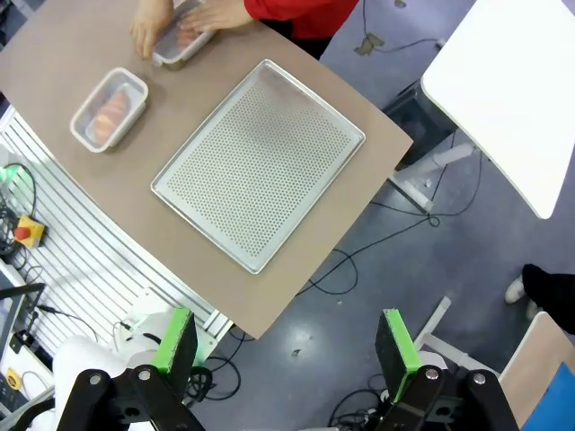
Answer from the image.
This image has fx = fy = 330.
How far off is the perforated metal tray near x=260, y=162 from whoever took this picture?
70.6 centimeters or so.
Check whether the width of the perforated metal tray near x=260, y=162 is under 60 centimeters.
Yes.
